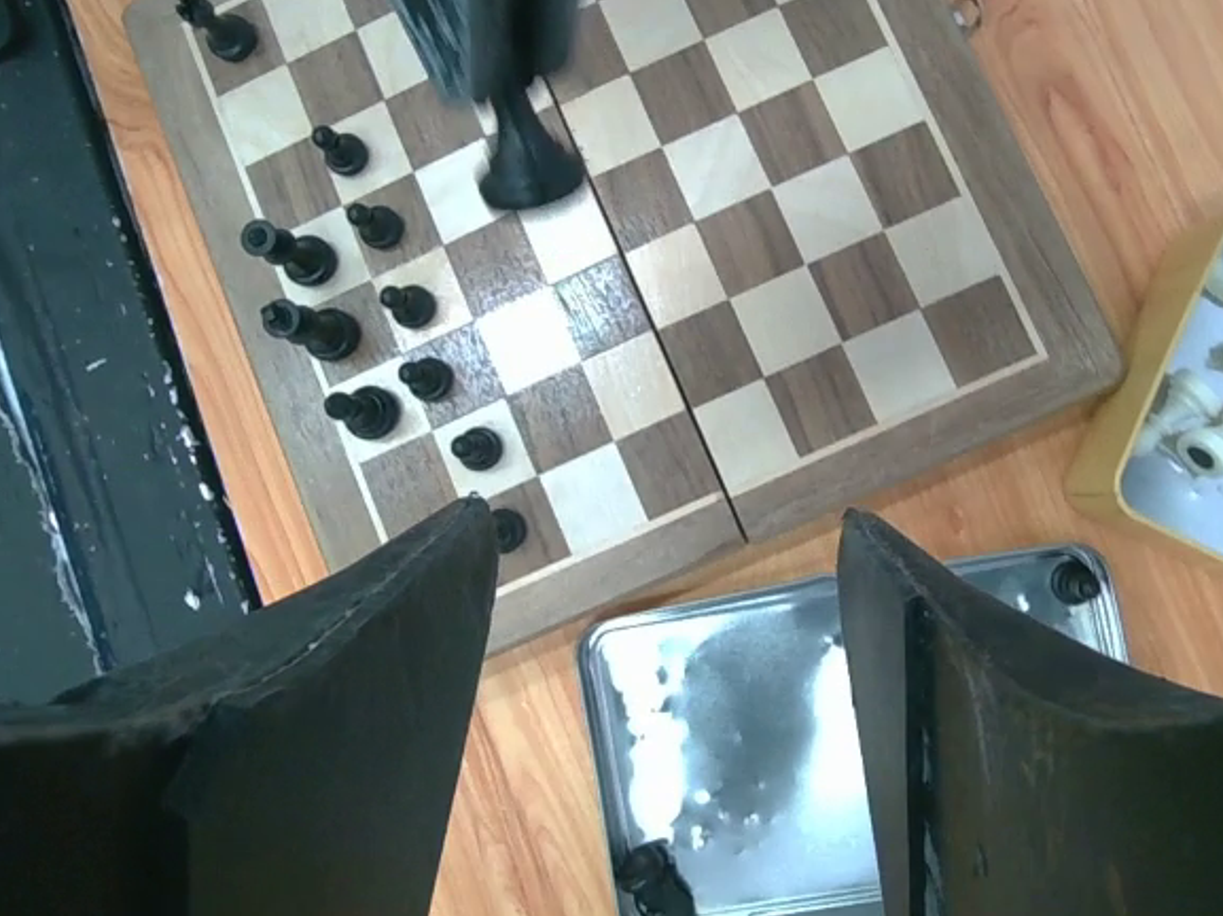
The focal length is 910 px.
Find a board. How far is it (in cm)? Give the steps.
Location: (736, 336)
Edges: (244, 347), (967, 50)
Apparent span = √((967 - 244)² + (347 - 50)²) = 782 px
Real span ≈ 28.6 cm
Distance = focal length · real span / apparent span = 910 · 28.6 / 782 = 33.3 cm
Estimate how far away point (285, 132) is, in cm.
34.3
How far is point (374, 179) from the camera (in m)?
0.34
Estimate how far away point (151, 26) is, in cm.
35.2
